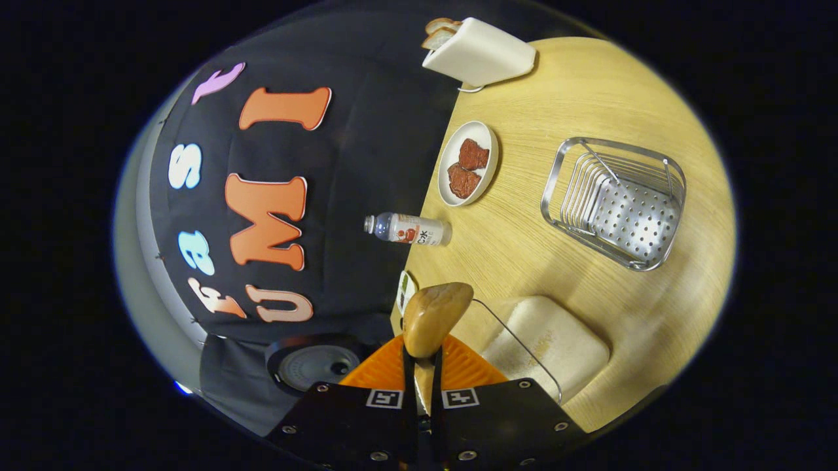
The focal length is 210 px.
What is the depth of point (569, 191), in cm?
19.9
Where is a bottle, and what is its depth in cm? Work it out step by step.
Pixel: (397, 227)
Edge pixels: (364, 223), (451, 235)
Apparent size = √((451 − 364)² + (235 − 223)²) = 88 px
Real size ≈ 18.8 cm
Distance from the camera = focal length × real size ÷ apparent size = 210 × 18.8 ÷ 88 = 44.9 cm
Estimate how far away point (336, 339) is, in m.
0.336
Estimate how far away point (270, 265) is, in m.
0.620
